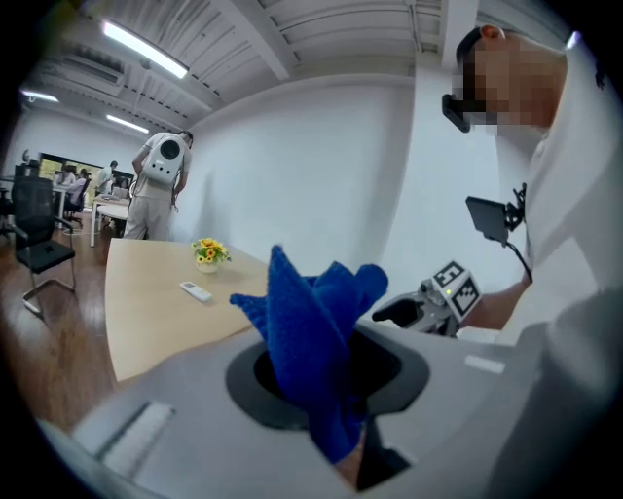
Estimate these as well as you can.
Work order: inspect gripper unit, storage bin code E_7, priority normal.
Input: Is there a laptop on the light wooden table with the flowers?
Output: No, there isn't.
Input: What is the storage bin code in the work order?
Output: E_7
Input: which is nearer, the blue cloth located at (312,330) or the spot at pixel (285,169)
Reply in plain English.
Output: The blue cloth located at (312,330) is the nearer one.
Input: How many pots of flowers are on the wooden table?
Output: One
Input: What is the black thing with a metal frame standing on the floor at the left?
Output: An office chair
